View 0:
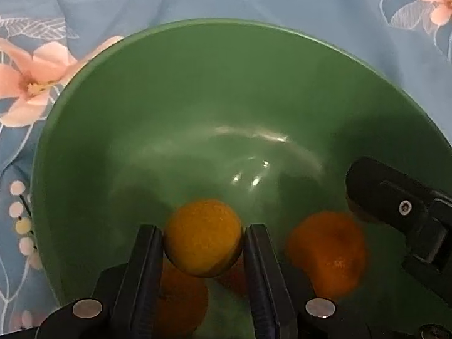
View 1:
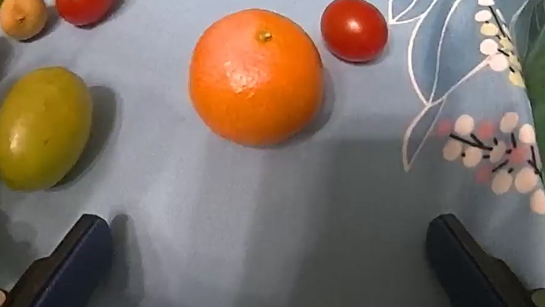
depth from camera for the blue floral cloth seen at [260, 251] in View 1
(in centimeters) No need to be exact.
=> Depth: 11 centimeters.
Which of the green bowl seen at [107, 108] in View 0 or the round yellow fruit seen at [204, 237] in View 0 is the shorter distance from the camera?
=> The round yellow fruit.
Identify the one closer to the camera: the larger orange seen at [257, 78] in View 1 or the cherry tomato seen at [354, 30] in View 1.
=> the larger orange
